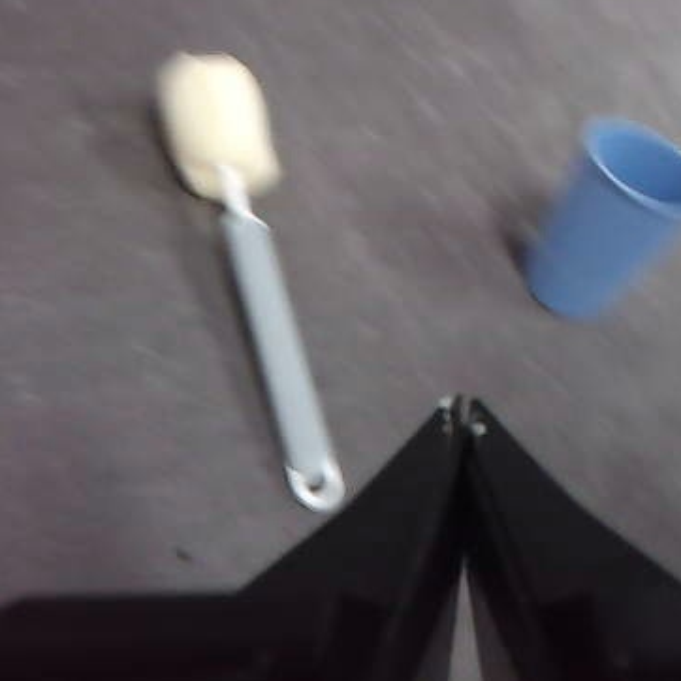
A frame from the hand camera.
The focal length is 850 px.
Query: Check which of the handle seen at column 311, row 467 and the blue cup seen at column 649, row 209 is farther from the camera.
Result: The blue cup
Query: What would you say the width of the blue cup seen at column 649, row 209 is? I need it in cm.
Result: Approx. 7.0 centimeters
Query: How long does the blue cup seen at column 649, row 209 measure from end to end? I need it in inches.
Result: Approx. 4.8 inches
